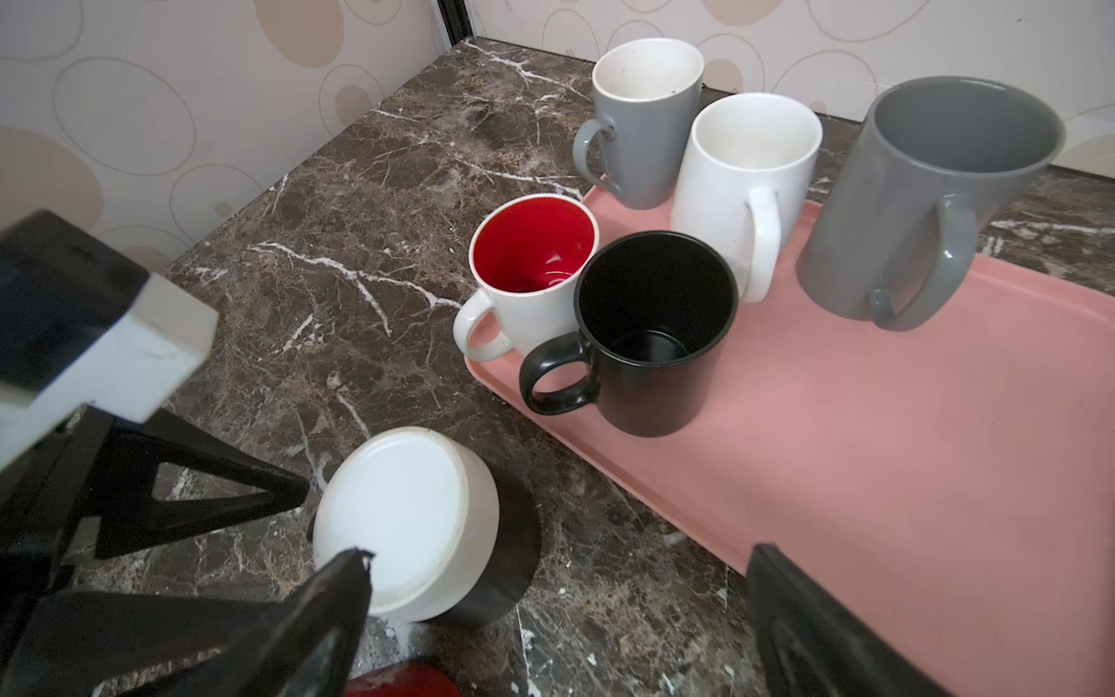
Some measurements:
The 3D distance between the pink tray at pixel (x=915, y=456) and the black mug at pixel (x=656, y=298) comes to 0.17 m.
The span of the tall grey mug at pixel (x=958, y=139) from edge to edge is 0.07 m.
The distance from the tall grey mug at pixel (x=958, y=139) to the white mug at pixel (x=752, y=146) is 0.11 m.
The camera sees the tall grey mug at pixel (x=958, y=139) at a depth of 0.22 m.
